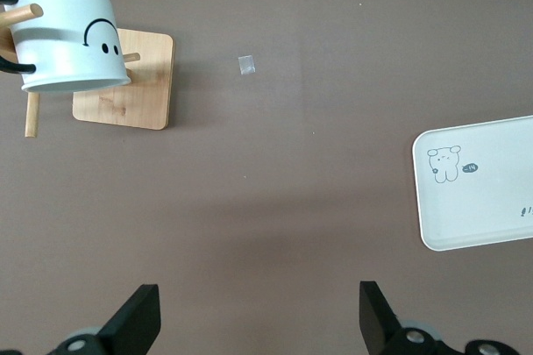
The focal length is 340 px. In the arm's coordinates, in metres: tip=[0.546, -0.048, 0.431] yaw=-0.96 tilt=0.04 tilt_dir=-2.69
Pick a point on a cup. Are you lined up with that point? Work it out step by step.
Cup: at (68, 46)
Going straight down, the gripper lands at: (279, 165)
Gap right in the image ≈ -0.176 m
Gap up in the image ≈ 0.149 m
Image right, in the arm's axes = (cos(yaw), sin(yaw)) = (cos(-0.96), sin(-0.96)) = (0.574, -0.819)
Image up, in the arm's axes = (-sin(yaw), cos(yaw)) = (0.819, 0.574)
Move = gap right · image right + gap up · image up = -0.176 · (0.574, -0.819) + 0.149 · (0.819, 0.574) = (0.021, 0.230) m
New position = tip + move = (0.546, -0.048) + (0.021, 0.230) = (0.567, 0.182) m
Length of the move = √(0.021² + 0.230²) = 0.231 m
Lined up (within 0.02 m)? 0.231 ≥ 0.02, so no
